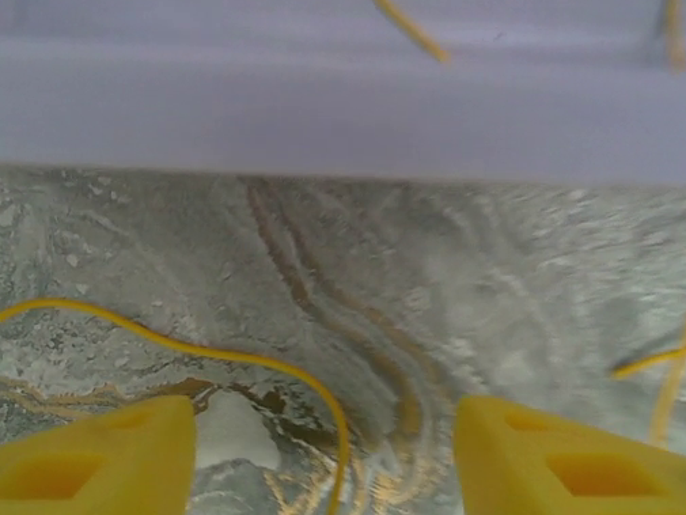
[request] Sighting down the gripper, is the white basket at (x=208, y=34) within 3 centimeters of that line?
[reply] No.
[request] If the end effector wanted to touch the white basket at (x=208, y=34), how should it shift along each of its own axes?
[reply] 2.8 centimeters to the left, then 5.8 centimeters up, then 6.5 centimeters forward.
